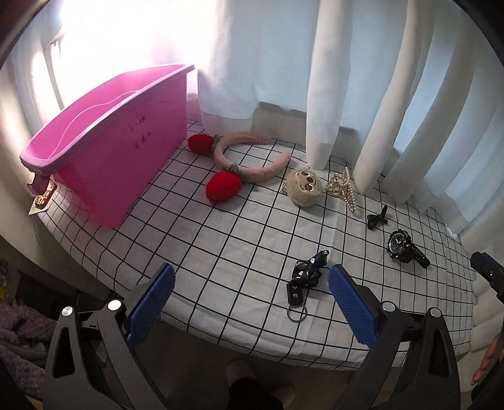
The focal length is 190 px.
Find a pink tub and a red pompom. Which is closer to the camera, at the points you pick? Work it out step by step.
Pink tub: pixel (109, 143), depth ≈ 19.9 cm
Red pompom: pixel (224, 184), depth ≈ 31.6 cm
Compare the depths: 19.9 < 31.6
Closer: pink tub
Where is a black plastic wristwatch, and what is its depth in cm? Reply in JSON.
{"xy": [401, 248], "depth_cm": 26.6}
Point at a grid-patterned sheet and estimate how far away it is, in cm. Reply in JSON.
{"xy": [233, 254], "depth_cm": 28.5}
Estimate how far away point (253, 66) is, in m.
0.309
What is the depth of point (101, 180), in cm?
21.1
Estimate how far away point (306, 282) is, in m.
0.241
